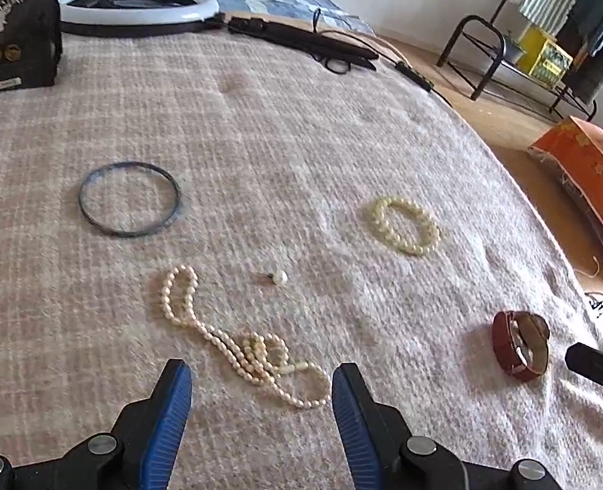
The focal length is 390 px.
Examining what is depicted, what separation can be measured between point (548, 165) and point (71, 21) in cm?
178.1

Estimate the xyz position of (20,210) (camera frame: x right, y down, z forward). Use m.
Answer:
(-0.179, -0.026, 0.202)

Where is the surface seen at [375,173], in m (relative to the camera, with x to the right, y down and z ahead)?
(0.068, -0.065, 0.345)

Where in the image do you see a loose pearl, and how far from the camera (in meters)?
(277, 277), 0.234 meters

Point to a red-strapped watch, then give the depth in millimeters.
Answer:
(520, 345), 275 millimeters

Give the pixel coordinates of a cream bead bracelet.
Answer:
(403,224)

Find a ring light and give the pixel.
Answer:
[138, 4]

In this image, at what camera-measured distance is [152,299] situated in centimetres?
19.9

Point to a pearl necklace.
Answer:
(241, 350)

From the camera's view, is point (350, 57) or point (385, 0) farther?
point (385, 0)

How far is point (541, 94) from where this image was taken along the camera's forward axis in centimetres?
236.3

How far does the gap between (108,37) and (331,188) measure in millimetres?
323

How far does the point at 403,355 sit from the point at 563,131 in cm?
165.9

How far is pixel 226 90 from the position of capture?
1.173 ft

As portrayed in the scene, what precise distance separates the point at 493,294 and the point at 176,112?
0.314m

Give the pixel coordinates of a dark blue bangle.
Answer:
[128,199]

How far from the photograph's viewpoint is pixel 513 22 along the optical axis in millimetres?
1737

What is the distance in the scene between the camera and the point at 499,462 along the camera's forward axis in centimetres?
20.9

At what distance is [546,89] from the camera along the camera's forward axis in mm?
1869

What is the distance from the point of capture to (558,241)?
45.64 inches

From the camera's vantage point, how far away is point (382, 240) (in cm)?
29.4

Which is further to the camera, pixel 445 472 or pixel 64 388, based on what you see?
pixel 64 388

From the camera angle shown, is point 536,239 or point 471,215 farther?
point 536,239
